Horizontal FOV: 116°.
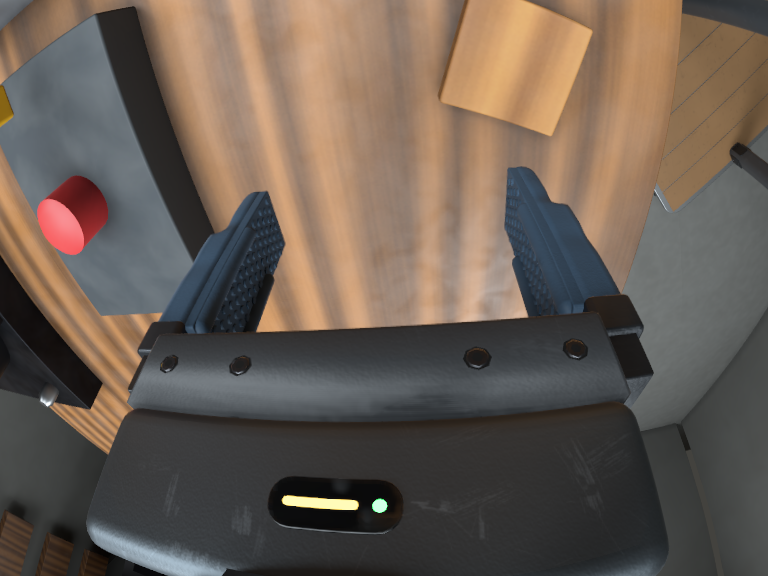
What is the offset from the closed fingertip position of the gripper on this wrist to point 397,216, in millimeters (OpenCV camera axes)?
(7, -15, 103)

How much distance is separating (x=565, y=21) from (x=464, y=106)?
0.075 metres

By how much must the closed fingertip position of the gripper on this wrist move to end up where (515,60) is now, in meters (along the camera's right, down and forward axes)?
(0.067, -0.086, 0.016)

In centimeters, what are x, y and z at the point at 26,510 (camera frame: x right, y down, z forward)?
(-186.6, 116.2, 108.9)

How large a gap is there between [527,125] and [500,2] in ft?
0.234

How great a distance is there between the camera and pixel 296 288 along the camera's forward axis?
0.990 ft

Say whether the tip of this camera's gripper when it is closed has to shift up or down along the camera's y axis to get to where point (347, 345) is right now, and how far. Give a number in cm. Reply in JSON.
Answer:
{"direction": "down", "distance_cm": 4.3}

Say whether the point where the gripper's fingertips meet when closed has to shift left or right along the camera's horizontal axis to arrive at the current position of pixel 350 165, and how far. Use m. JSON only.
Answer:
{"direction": "left", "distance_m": 0.023}

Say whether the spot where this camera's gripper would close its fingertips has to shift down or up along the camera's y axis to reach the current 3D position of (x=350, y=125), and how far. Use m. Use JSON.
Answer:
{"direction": "up", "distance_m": 0.063}

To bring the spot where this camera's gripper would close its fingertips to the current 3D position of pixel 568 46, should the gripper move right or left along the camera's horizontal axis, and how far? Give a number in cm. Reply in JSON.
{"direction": "right", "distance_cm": 9.6}

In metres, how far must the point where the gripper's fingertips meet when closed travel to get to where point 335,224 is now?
0.115

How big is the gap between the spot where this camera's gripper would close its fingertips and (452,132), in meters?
0.093

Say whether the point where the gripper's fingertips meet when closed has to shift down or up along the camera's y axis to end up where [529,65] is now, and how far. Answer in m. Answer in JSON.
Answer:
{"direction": "up", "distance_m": 0.085}

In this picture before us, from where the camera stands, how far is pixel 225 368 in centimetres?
6.7

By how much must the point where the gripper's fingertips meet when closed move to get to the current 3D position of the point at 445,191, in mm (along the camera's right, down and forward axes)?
(38, -29, 88)

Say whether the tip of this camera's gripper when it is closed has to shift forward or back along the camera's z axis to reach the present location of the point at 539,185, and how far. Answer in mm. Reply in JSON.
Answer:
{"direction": "back", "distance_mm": 29}

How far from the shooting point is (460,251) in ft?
0.887

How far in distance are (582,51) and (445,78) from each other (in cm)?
7.9

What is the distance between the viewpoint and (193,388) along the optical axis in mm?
64

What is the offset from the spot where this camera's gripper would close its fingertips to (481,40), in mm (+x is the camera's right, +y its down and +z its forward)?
(48, -93, 10)
